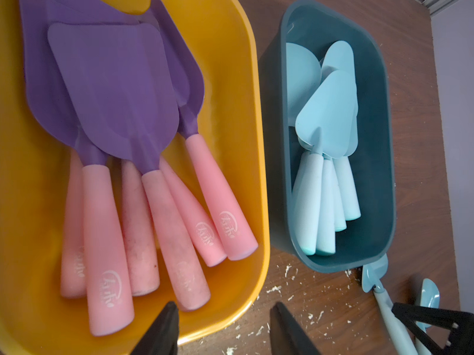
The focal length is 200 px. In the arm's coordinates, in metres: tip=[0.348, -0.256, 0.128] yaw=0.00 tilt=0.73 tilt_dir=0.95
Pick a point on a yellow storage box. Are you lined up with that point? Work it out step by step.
Yellow storage box: at (258, 154)
Where the gripper would land if lowered vertically: (189, 268)
Gap right in the image ≈ 0.052 m
Gap up in the image ≈ 0.079 m
Image right, in the arm's axes = (cos(yaw), sin(yaw)) = (cos(0.00), sin(0.00)) = (1.000, 0.000)
Image up, in the arm's axes = (-sin(yaw), cos(yaw)) = (0.000, 1.000)
Move = gap right × image right + gap up × image up = 0.052 × (1.000, 0.000) + 0.079 × (0.000, 1.000) = (0.052, 0.079) m
New position = tip + move = (0.348, -0.256) + (0.052, 0.079) = (0.400, -0.177) m
Length of the move = √(0.052² + 0.079²) = 0.095 m
Lined up (within 0.02 m)? 0.095 ≥ 0.02, so no
